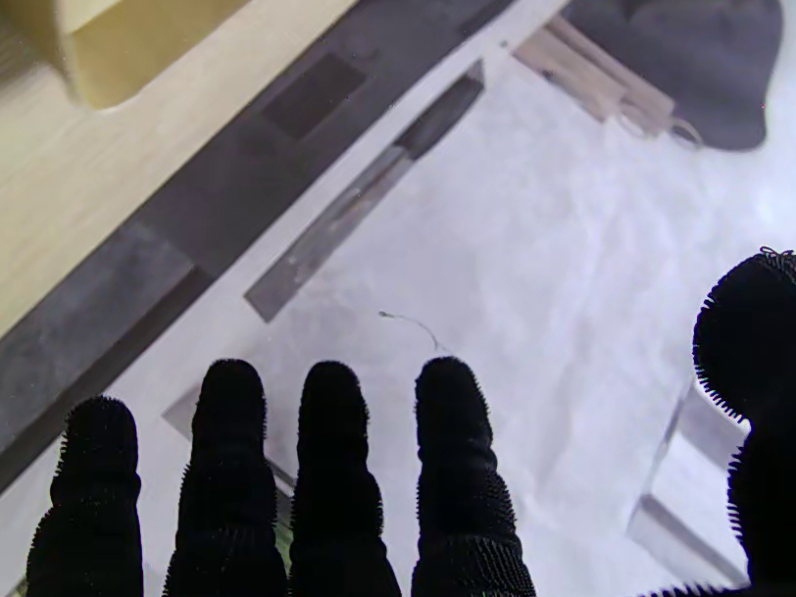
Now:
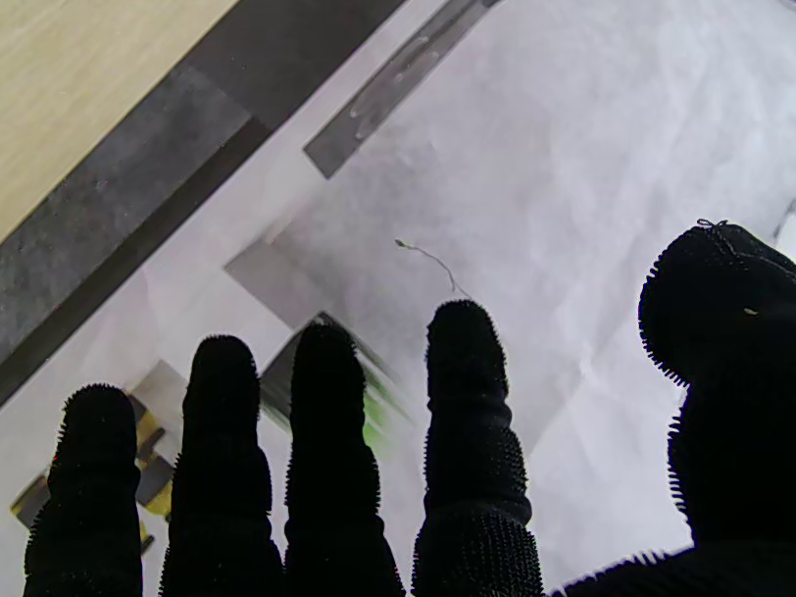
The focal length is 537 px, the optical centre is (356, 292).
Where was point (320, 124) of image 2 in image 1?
[260, 271]
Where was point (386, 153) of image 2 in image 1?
[323, 295]
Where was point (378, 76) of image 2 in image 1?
[315, 225]
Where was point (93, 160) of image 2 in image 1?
[37, 313]
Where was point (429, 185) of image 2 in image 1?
[366, 324]
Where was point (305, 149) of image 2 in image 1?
[245, 295]
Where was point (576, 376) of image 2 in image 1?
[521, 509]
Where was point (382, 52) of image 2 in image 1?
[318, 203]
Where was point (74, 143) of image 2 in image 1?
[18, 301]
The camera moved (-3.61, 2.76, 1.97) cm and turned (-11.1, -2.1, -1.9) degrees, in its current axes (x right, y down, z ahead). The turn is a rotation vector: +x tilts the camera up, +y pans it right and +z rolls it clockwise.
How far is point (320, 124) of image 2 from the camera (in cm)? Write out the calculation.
Same point in image 1: (260, 271)
Lens distortion: small
With the camera's turn undone = (260, 271) rotated by (11.1, 2.1, 1.9) degrees = (280, 162)
Shift in x = 280 − 320 = -40 px
Pixels from centre = 280 − 356 = -76 px
Depth = (focal length × move right − pixels from centre × move ahead) / shift = (537 × (-3.61) − (-76) × 1.97) / (-40) = (-1938.57 − (-149.72)) / (-40) = -1788.85 / (-40) = 44.7 cm
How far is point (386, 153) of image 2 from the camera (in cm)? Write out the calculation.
Same point in image 1: (323, 295)
Lens distortion: small
With the camera's turn undone = (323, 295) rotated by (11.1, 2.1, 1.9) degrees = (344, 189)
Shift in x = 344 − 386 = -42 px
Pixels from centre = 344 − 356 = -12 px
Depth = (focal length × move right − pixels from centre × move ahead) / shift = (537 × (-3.61) − (-12) × 1.97) / (-42) = (-1938.57 − (-23.64)) / (-42) = -1914.93 / (-42) = 45.6 cm
